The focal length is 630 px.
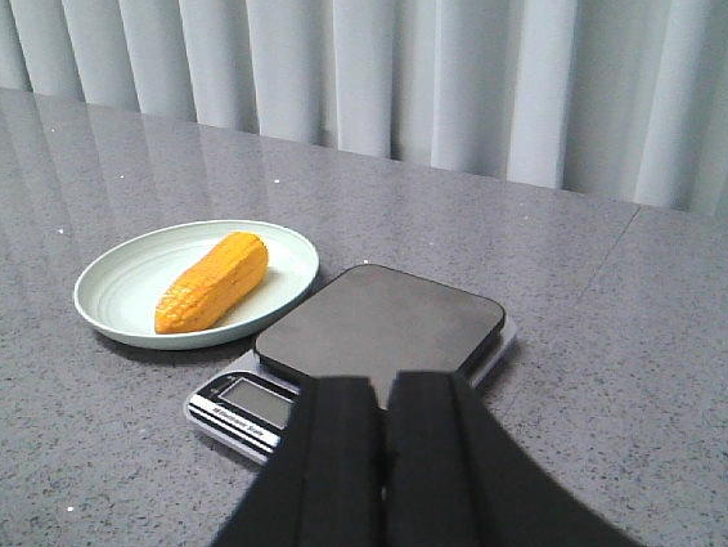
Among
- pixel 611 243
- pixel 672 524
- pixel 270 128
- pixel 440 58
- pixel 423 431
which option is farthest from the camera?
pixel 270 128

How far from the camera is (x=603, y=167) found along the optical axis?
2.449 ft

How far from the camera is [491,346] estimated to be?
43.7cm

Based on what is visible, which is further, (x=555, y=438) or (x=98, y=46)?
(x=98, y=46)

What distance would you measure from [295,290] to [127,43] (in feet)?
2.195

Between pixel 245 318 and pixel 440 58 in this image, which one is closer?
pixel 245 318

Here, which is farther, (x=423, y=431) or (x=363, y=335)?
(x=363, y=335)

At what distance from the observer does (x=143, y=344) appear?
0.464 m

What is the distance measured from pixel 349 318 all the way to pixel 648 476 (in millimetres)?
208

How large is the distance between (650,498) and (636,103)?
0.485 metres

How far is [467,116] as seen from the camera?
793mm

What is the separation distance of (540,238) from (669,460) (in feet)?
0.952

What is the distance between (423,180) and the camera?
2.556 ft

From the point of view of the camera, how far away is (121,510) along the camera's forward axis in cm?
35.6

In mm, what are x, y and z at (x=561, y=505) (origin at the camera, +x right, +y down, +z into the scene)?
(22, 26, 73)

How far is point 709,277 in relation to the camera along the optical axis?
55.2 cm

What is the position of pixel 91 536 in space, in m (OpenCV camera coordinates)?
(-0.143, 0.137, 0.342)

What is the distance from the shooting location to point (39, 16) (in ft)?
3.536

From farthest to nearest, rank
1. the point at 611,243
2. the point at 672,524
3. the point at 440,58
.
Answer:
the point at 440,58
the point at 611,243
the point at 672,524

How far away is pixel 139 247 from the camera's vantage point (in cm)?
62.0

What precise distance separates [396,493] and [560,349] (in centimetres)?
41.6

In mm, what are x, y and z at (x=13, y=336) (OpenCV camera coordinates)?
(-276, 49, 508)
